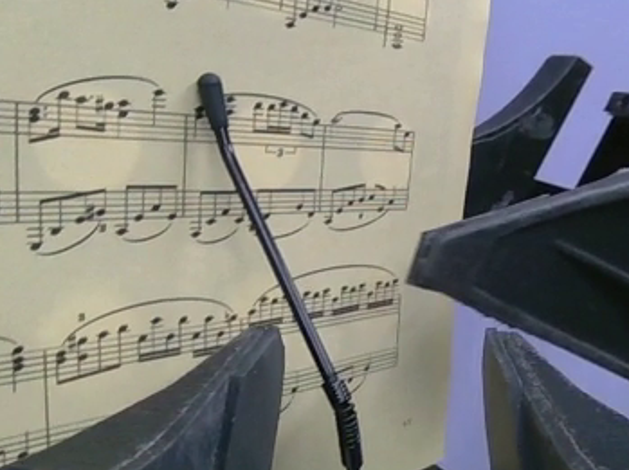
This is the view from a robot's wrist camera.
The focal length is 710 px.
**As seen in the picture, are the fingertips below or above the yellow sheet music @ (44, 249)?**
In the picture, the fingertips are below the yellow sheet music @ (44, 249).

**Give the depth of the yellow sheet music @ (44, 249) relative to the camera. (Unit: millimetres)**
Roughly 142 mm from the viewpoint.

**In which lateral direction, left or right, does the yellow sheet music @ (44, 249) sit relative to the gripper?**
Left for the yellow sheet music @ (44, 249).

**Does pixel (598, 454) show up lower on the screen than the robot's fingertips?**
Yes.

